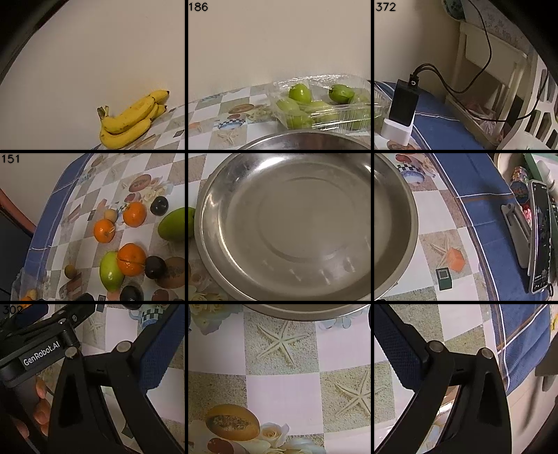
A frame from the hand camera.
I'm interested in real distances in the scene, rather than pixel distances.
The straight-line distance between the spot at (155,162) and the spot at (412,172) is 43.1 cm.
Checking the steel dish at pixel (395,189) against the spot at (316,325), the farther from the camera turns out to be the steel dish at pixel (395,189).
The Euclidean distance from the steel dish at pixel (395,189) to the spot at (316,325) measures 17.1 cm.
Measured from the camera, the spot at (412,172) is 25.1 cm away.
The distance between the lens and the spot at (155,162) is 33.3 cm.
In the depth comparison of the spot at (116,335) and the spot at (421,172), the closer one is the spot at (116,335).
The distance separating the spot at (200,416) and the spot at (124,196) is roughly 35.6 cm.
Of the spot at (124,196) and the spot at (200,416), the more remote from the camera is the spot at (124,196).
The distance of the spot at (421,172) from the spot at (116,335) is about 47.3 cm.
